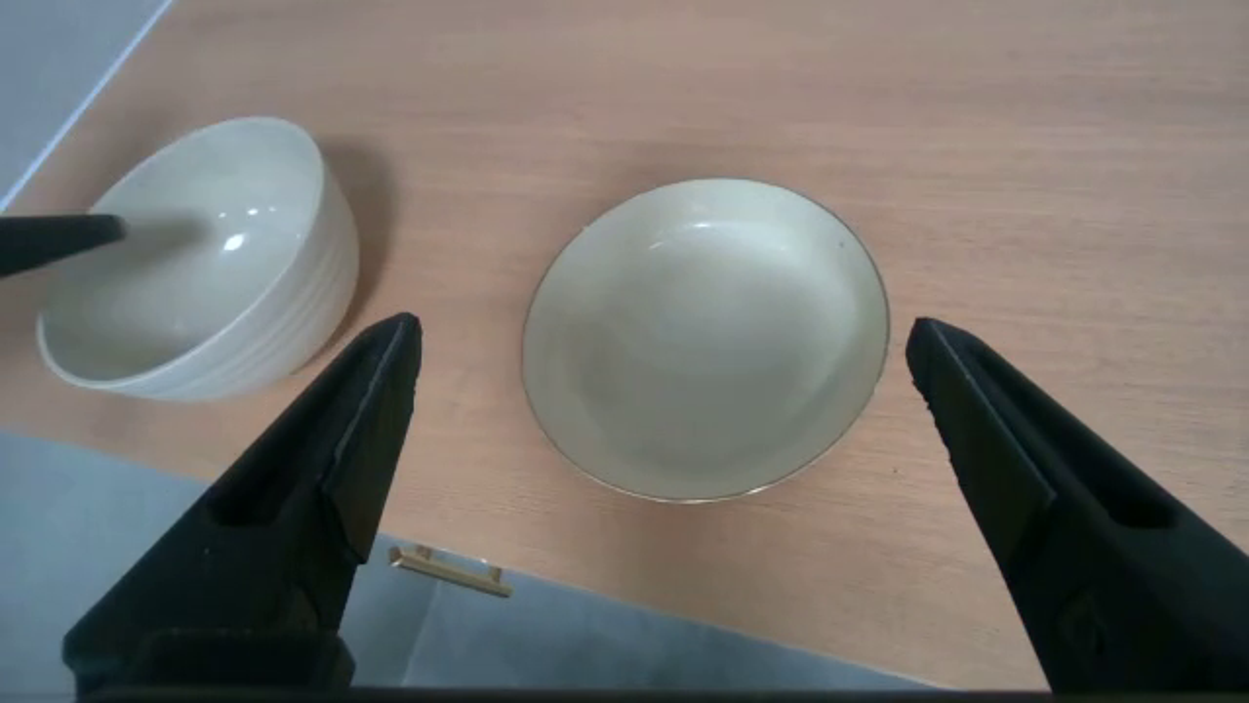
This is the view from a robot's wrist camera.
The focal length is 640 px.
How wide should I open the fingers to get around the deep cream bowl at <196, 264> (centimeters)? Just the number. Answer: 14.2
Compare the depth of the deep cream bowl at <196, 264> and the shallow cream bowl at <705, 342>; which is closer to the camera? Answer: shallow cream bowl
